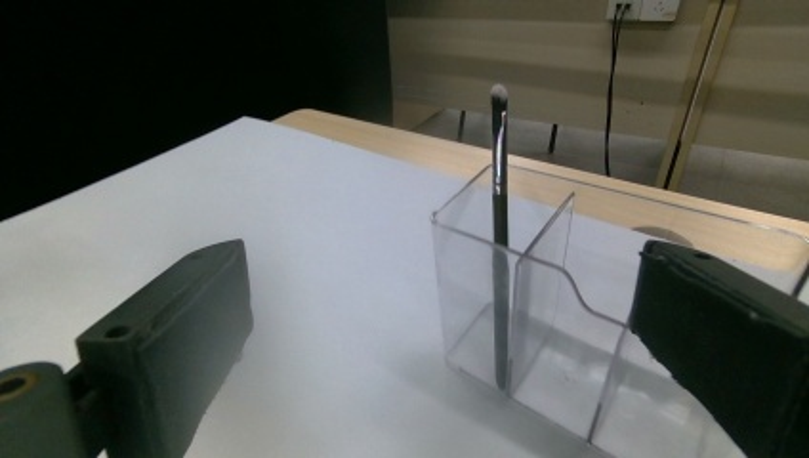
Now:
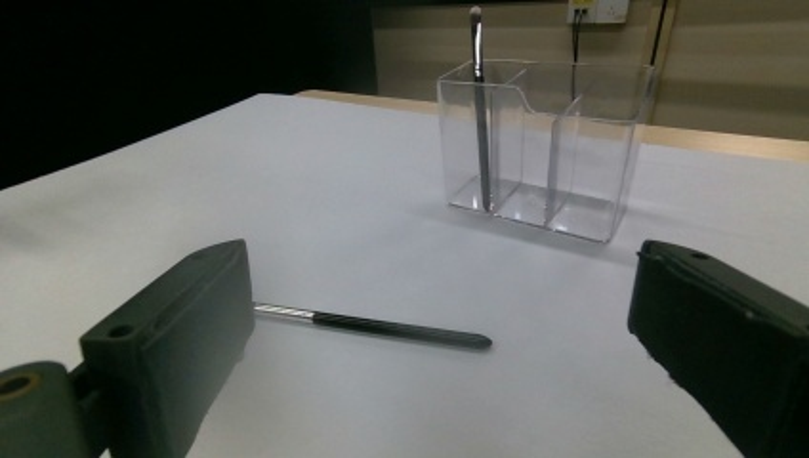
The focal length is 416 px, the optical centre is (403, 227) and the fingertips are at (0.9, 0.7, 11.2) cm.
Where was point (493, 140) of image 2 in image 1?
[517, 310]
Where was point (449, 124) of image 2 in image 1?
[449, 278]
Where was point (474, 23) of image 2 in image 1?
[496, 112]
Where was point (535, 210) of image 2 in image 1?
[573, 399]
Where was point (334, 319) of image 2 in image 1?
out of view
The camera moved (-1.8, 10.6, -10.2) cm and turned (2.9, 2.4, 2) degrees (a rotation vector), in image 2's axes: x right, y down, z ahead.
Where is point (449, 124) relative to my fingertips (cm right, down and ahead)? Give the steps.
In image 1: (449, 278)
Lens distortion: small
With the camera's turn undone = (449, 278) rotated by (-2.9, -2.4, -2) degrees = (434, 298)
Shift in y = 298 - 124 = 174 px
Pixels from centre = 298 - 227 = 71 px
Depth = (focal length * move down - pixels from centre * move ahead) / shift = (416 * 10.6 - 71 * (-10.2)) / 174 = (4409.6 - (-724.2)) / 174 = 5133.8 / 174 = 29.5 cm
Right of the camera = (x - centre x) * depth / focal length = (449 - 403) * 29.5 / 416 = 3.3 cm
Down from the camera = (y - centre y) * depth / focal length = (124 - 227) * 29.5 / 416 = -7.3 cm
Offset = (right, down, depth) - fingertips = (3.3, -7.3, 29.5) - (0.9, 0.7, 11.2) = (2.4, -8.0, 18.3) cm
Is that point where the fingertips would close? no
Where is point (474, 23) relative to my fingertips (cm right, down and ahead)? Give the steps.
In image 1: (496, 112)
Lens distortion: small
With the camera's turn undone = (496, 112) rotated by (-2.9, -2.4, -2) degrees = (473, 132)
Shift in y = 132 - 23 = 109 px
Pixels from centre = 132 - 227 = -95 px
Depth = (focal length * move down - pixels from centre * move ahead) / shift = (416 * 10.6 - (-95) * (-10.2)) / 109 = (4409.6 - 969) / 109 = 3440.6 / 109 = 31.6 cm
Right of the camera = (x - centre x) * depth / focal length = (474 - 403) * 31.6 / 416 = 5.4 cm
Down from the camera = (y - centre y) * depth / focal length = (23 - 227) * 31.6 / 416 = -15.5 cm
Offset = (right, down, depth) - fingertips = (5.4, -15.5, 31.6) - (0.9, 0.7, 11.2) = (4.5, -16.2, 20.4) cm
Is that point where the fingertips would close? no
